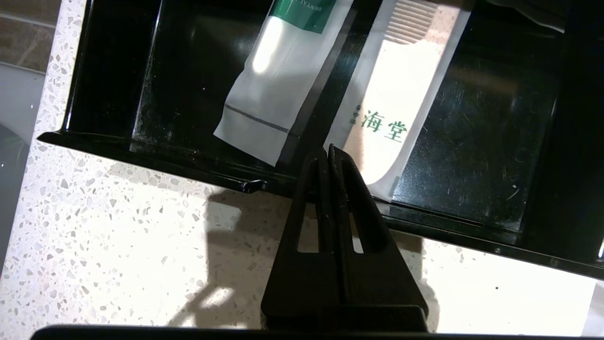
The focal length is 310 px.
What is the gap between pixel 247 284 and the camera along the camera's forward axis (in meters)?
0.167

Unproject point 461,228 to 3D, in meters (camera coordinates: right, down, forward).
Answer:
(0.077, 0.027, 0.148)

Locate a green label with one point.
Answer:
[303, 12]

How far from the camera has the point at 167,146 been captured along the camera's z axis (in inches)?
6.61

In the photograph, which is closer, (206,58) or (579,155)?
(579,155)

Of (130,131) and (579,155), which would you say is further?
(130,131)

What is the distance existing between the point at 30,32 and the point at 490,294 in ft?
2.156

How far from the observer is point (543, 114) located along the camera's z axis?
149 mm

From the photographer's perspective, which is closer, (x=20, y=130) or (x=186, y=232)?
(x=186, y=232)

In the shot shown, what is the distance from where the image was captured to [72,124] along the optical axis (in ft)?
0.454

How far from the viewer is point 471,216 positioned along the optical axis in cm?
15.1

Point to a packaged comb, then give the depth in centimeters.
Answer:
(391, 94), 14.2 centimeters

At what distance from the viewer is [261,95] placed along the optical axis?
0.507 ft

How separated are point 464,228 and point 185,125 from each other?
0.503ft

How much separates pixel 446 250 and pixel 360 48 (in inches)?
4.37

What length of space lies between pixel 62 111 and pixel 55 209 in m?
0.057

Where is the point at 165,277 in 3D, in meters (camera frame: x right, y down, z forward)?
(-0.077, 0.059, 0.172)

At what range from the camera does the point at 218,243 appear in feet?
0.552

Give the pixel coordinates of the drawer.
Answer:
(471, 155)

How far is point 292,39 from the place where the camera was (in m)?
0.148
